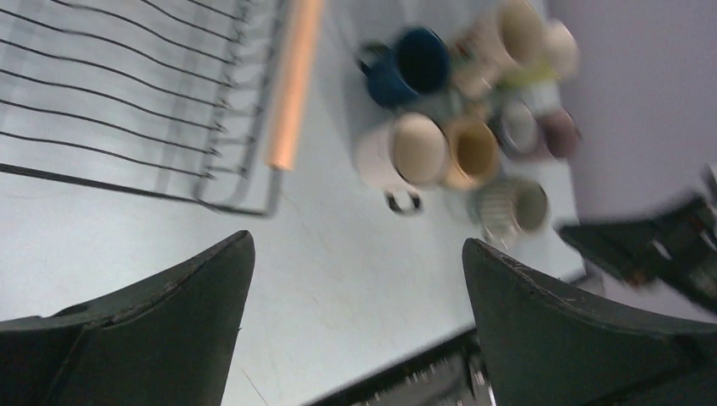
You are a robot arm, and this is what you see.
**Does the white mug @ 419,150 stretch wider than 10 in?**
No

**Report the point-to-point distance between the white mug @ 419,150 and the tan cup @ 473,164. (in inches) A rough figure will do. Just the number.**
4

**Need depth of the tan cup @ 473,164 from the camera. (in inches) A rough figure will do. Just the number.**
21

